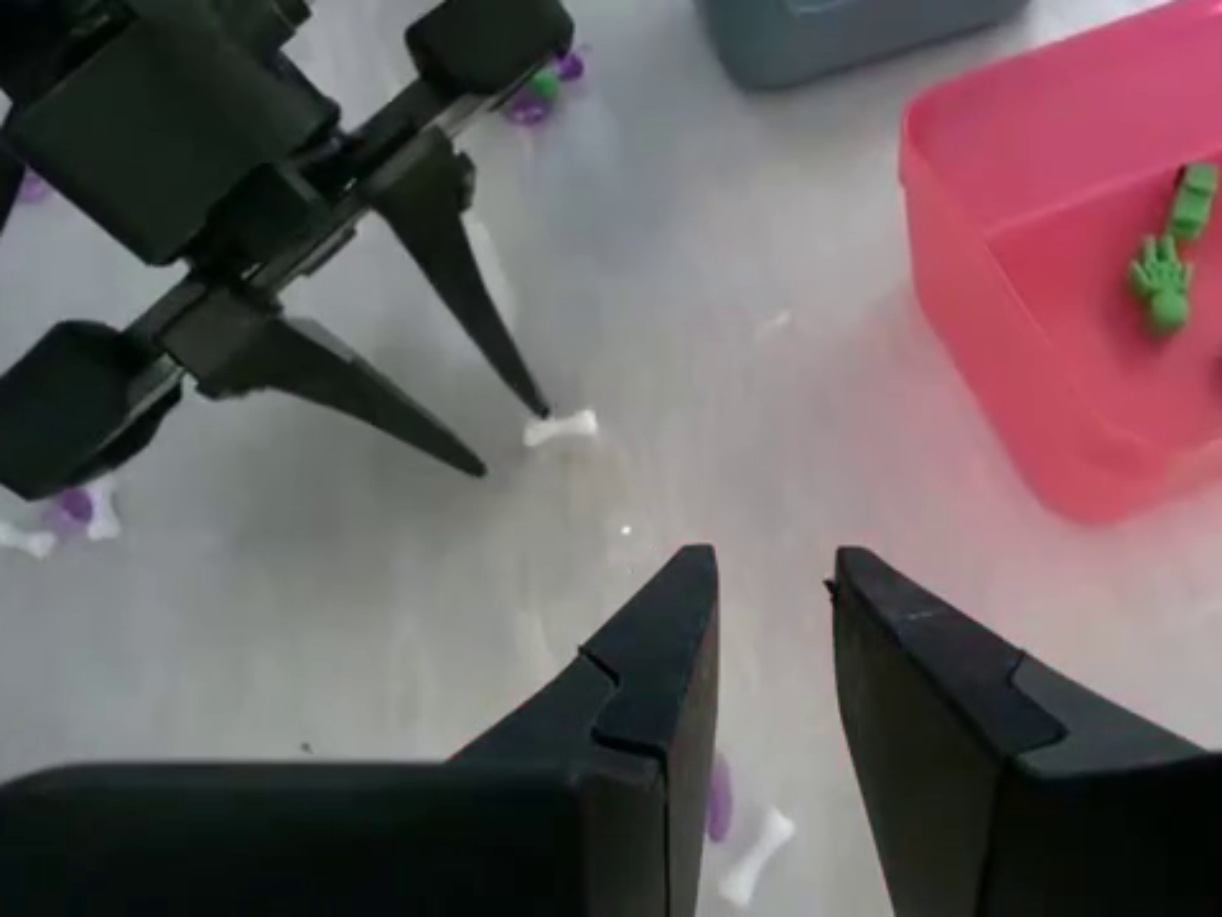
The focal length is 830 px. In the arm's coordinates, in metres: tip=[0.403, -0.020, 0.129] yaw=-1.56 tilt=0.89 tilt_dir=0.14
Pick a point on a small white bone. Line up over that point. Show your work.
Small white bone: at (772, 836)
Where the gripper would land: (831, 763)
Gap right in the picture ≈ -0.016 m
Gap up in the picture ≈ -0.018 m
Picture right, in the arm's axes = (cos(yaw), sin(yaw)) = (cos(-1.56), sin(-1.56)) = (0.011, -1.000)
Picture up, in the arm's axes = (-sin(yaw), cos(yaw)) = (1.000, 0.011)
Move = gap right × picture right + gap up × picture up = -0.016 × (0.011, -1.000) + (-0.018) × (1.000, 0.011) = (-0.018, 0.016) m
Goal = tip + move = (0.403, -0.020) + (-0.018, 0.016) = (0.385, -0.004) m
Length of the move = √((-0.018)² + 0.016²) = 0.024 m
Already lined up (within 0.02 m)? 0.024 ≥ 0.02, so no
